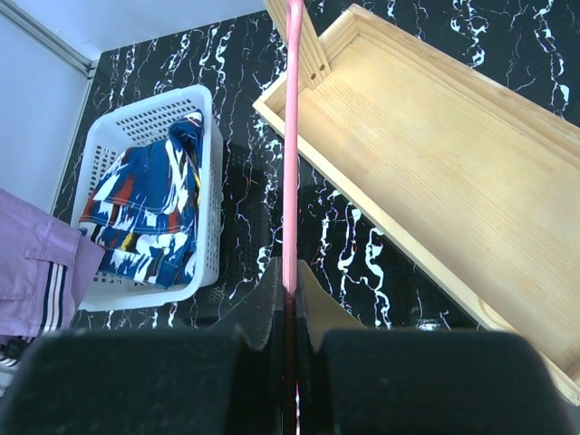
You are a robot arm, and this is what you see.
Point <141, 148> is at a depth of 660mm.
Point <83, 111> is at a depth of 852mm.
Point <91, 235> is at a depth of 557mm.
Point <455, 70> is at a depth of 481mm.
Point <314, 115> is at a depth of 595mm.
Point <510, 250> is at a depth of 431mm.
